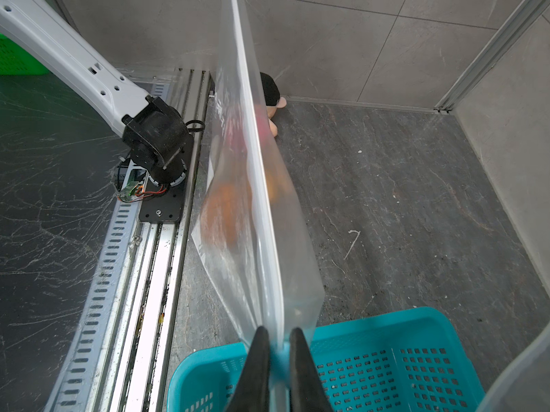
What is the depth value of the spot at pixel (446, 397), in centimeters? That's 28.7 centimeters.
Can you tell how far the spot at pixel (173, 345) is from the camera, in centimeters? About 34.7 centimeters from the camera.
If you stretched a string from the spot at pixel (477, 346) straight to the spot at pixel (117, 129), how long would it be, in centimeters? Roughly 66.2 centimeters.
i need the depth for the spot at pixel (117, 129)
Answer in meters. Roughly 0.342 meters.
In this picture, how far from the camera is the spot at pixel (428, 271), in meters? Roughly 0.431 meters.
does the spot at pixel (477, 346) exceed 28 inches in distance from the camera No
